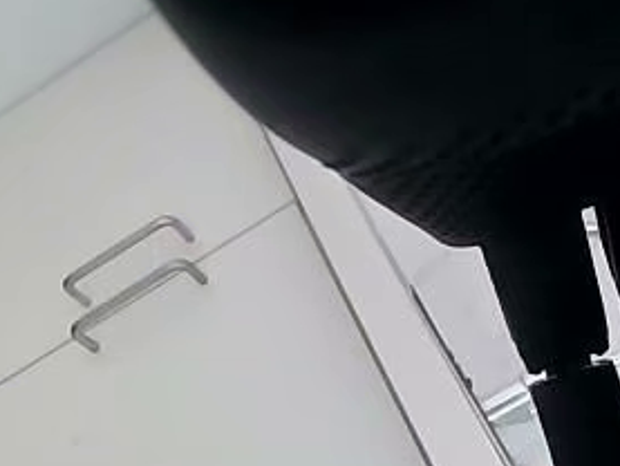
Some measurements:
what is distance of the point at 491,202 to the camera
0.076 m.

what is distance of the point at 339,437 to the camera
0.475 m.

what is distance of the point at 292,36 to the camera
0.051 m.

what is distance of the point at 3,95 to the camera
0.832 m.

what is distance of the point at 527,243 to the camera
0.093 m.

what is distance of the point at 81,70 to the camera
0.823 m.

